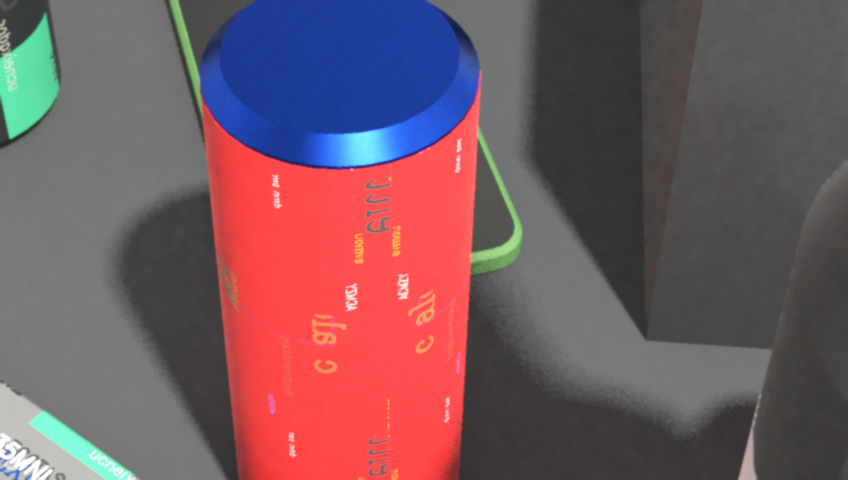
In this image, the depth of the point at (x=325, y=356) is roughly 35 cm.
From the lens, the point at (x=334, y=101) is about 32 cm away.
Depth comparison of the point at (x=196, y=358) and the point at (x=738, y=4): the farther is the point at (x=196, y=358).
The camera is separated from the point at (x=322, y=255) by 33 cm.
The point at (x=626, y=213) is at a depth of 49 cm.
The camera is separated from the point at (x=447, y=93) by 32 cm.
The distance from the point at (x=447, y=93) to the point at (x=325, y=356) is 6 cm.
